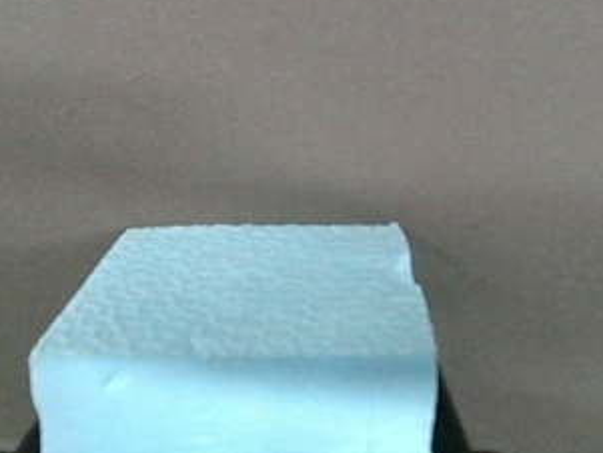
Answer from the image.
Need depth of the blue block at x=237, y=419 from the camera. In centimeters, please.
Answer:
11.5 centimeters
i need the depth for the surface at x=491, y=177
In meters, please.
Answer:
0.163 meters
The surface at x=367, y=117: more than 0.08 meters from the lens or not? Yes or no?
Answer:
Yes
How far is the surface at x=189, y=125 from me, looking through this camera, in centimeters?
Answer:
16.0 centimeters
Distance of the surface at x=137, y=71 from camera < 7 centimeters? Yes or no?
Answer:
No
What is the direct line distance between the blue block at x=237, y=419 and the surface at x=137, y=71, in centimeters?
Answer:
7.7 centimeters
